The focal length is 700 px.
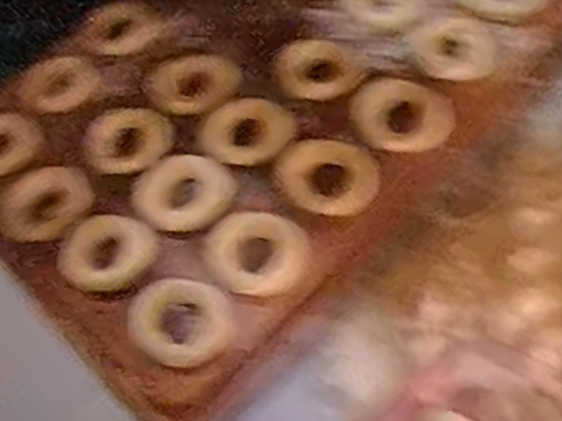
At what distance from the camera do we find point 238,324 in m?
0.59

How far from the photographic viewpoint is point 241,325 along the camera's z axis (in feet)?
1.95

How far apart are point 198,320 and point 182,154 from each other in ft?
0.57

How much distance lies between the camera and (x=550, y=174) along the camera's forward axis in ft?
2.18

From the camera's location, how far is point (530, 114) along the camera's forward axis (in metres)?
0.69

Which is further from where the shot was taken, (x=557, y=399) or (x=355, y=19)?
(x=355, y=19)

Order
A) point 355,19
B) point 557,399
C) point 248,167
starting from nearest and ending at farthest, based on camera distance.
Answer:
point 557,399 → point 248,167 → point 355,19

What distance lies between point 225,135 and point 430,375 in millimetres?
288

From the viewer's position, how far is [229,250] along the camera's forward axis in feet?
2.03

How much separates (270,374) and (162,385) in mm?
92

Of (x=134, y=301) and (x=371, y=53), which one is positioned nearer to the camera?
(x=134, y=301)

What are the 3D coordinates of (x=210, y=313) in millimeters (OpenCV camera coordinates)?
(-60, 88, 594)

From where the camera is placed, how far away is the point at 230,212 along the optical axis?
642mm

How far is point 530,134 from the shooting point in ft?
2.25

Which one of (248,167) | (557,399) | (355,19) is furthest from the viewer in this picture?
(355,19)

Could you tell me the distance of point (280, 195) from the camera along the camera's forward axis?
0.64 metres

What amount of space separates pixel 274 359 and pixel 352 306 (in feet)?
0.27

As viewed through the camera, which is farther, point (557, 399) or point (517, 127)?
point (517, 127)

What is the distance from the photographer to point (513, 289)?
1.995 feet

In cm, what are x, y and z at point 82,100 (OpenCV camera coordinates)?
(-20.8, -11.6, 72.8)

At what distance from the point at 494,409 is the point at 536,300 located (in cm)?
10.1

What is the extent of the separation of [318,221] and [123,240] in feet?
0.59

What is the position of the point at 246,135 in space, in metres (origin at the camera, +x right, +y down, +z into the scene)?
(-0.033, -0.072, 0.669)
